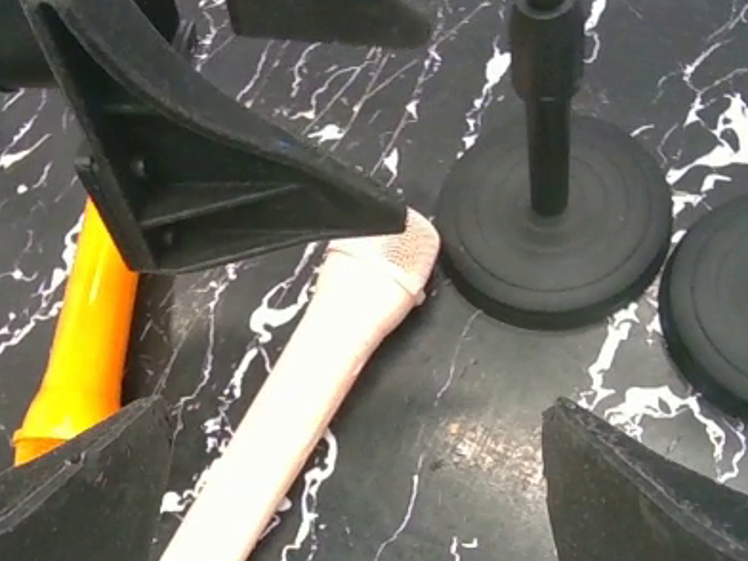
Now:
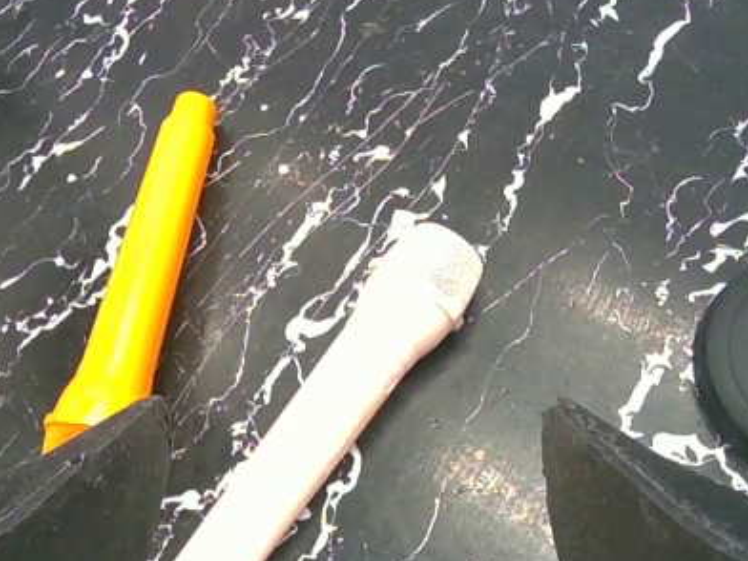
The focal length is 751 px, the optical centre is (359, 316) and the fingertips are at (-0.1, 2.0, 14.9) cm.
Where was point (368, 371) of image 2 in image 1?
[334, 357]
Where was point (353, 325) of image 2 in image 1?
[315, 311]
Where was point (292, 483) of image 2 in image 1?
[268, 478]
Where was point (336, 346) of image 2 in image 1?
[299, 334]
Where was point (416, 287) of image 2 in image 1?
[374, 266]
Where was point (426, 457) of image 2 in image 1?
[401, 434]
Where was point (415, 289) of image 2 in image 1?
[372, 268]
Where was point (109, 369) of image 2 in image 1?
[75, 380]
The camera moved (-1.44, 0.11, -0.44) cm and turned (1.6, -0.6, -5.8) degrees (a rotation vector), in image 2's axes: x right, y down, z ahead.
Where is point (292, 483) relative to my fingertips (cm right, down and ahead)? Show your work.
Match in image 1: (268, 478)
Lens distortion: small
Without the rotation = (268, 478) rotated by (-1.6, 0.6, 5.8) degrees = (258, 490)
Parallax in x = 258 - 292 = -34 px
Pixels from centre = 258 - 359 = -101 px
Depth = (focal length * move right - pixels from centre * move ahead) / parallax = (751 * (-1.44) - (-101) * (-0.44)) / (-34) = (-1081.44 - 44.44) / (-34) = -1125.88 / (-34) = 33.1 cm
Right of the camera = (x - centre x) * depth / focal length = (292 - 359) * 33.1 / 751 = -3.0 cm
Down from the camera = (y - centre y) * depth / focal length = (483 - 316) * 33.1 / 751 = 7.4 cm
From the fingertips = (right, down, depth) - fingertips = (-3.0, 7.4, 33.1) - (-0.1, 2.0, 14.9) = (-2.9, 5.4, 18.2) cm
Between the fingers? no
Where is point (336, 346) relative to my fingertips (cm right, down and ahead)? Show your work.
Match in image 1: (299, 334)
Lens distortion: small
Without the rotation = (299, 334) rotated by (-1.6, 0.6, 5.8) degrees = (304, 349)
Parallax in x = 304 - 336 = -32 px
Pixels from centre = 304 - 359 = -55 px
Depth = (focal length * move right - pixels from centre * move ahead) / parallax = (751 * (-1.44) - (-55) * (-0.44)) / (-32) = (-1081.44 - 24.2) / (-32) = -1105.64 / (-32) = 34.6 cm
Right of the camera = (x - centre x) * depth / focal length = (336 - 359) * 34.6 / 751 = -1.1 cm
Down from the camera = (y - centre y) * depth / focal length = (346 - 316) * 34.6 / 751 = 1.4 cm
From the fingertips = (right, down, depth) - fingertips = (-1.1, 1.4, 34.6) - (-0.1, 2.0, 14.9) = (-1.0, -0.6, 19.7) cm
Between the fingers? no
